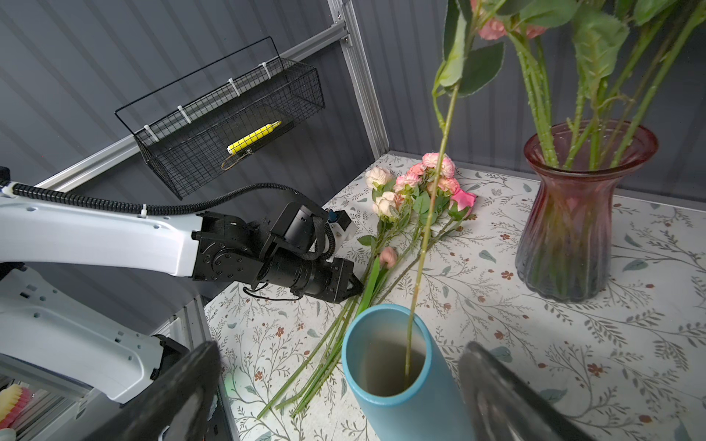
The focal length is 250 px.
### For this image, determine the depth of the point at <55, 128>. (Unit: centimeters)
Maybe 46.2 cm.

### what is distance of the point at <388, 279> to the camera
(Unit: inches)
That's 19.5 in.

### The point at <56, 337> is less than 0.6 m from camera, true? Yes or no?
yes

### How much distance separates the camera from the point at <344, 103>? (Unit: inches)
Depth: 32.0 in.

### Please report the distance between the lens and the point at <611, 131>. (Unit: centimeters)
Close to 23.8 cm.

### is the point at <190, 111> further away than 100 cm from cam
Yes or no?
no

